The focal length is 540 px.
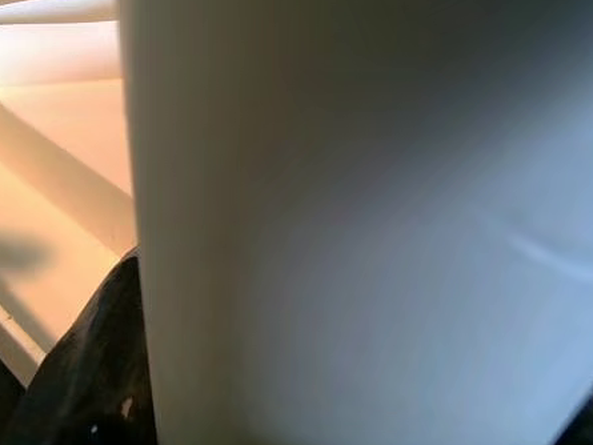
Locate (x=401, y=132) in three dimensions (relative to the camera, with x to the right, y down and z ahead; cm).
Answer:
(0.9, -0.8, 4.6)

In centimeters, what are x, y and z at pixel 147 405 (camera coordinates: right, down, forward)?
(-1.7, 2.1, 6.1)

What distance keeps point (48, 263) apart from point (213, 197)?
0.135 metres

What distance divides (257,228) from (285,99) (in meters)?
0.013

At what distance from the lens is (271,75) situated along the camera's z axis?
0.045m

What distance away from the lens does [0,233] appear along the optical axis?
0.569 ft

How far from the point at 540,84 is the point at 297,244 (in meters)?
0.025

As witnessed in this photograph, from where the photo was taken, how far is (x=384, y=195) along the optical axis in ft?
0.159

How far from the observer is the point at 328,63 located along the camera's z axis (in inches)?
1.72

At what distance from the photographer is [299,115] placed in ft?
0.151

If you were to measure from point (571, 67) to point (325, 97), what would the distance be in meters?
0.020

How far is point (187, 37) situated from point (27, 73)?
0.828 feet

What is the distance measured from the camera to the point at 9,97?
24.5 cm

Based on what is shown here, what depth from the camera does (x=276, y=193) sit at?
1.95 inches

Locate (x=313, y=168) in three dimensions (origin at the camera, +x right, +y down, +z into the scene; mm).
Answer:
(1, -5, 48)

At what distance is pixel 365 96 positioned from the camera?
1.75 inches

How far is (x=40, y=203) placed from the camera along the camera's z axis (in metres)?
0.190
